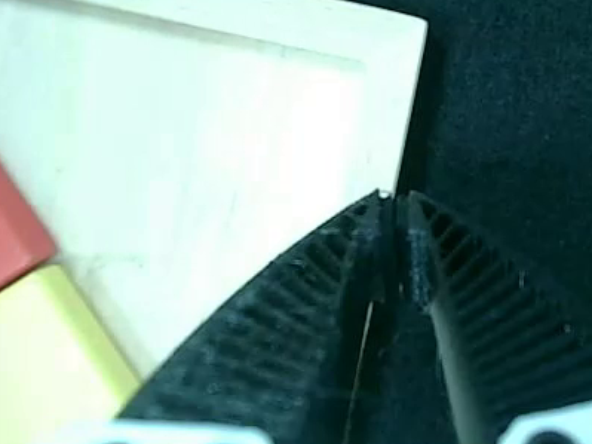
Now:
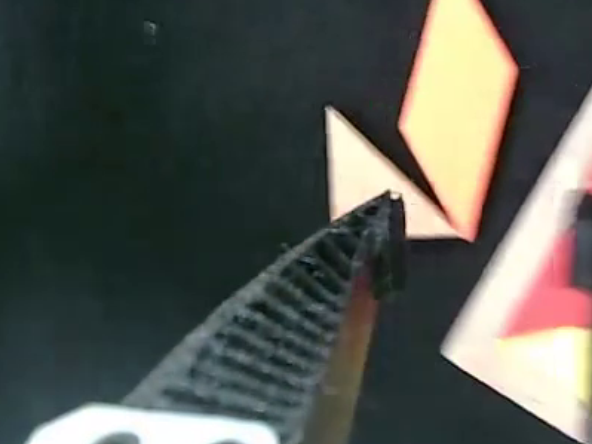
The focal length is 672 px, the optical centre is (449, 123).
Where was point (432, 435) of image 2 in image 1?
out of view
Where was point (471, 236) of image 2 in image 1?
out of view
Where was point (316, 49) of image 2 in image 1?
out of view
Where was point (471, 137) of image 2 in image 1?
out of view
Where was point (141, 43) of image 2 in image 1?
out of view
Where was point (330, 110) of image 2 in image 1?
out of view
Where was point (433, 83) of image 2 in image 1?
out of view
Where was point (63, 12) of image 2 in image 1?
out of view
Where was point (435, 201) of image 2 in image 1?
out of view
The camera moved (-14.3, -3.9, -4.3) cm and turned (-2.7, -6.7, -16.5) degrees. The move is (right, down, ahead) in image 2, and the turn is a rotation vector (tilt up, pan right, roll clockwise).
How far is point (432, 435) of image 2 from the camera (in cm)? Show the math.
Same point in image 1: out of view, so can't triangulate
Depth ≈ 20.2 cm
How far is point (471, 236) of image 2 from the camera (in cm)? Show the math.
Same point in image 1: out of view, so can't triangulate
Depth ≈ 19.5 cm
